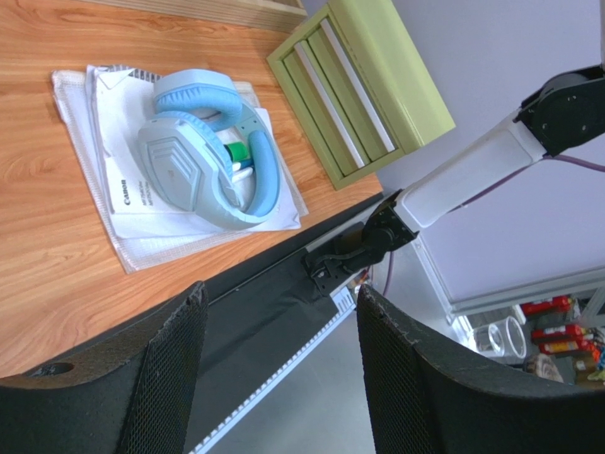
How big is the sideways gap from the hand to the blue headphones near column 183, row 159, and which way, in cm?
10.6cm to the left
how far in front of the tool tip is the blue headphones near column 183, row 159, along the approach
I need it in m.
0.252m
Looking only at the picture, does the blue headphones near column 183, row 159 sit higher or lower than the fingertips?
higher
